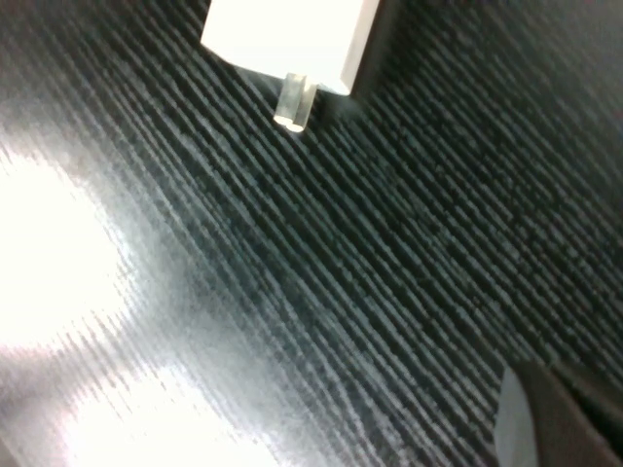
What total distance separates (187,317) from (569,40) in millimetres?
149

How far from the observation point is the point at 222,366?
7.89 inches

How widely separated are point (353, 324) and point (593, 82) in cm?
10.1

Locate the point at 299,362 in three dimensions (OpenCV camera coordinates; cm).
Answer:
(-0.4, 3.8, 19.4)

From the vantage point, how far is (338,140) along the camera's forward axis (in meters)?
0.191

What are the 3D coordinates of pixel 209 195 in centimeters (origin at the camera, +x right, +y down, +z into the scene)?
(-3.4, -1.8, 20.2)

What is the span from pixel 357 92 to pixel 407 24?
2.6 centimetres

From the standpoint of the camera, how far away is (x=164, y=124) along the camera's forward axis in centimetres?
20.7

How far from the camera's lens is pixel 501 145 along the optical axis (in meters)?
0.179

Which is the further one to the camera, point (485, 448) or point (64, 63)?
point (64, 63)

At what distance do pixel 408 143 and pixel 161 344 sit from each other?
0.108 m

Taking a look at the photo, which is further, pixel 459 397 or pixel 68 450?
pixel 68 450

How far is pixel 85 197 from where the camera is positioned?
0.214 m

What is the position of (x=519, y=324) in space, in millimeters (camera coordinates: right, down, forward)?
(63, 23, 178)

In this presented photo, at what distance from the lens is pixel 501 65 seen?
0.589 feet

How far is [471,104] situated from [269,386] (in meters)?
0.111

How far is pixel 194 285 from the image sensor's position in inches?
8.00

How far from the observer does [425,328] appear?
18.4cm

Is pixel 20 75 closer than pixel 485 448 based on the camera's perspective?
No

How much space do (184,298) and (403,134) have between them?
0.092 meters

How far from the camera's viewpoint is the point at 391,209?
0.187m
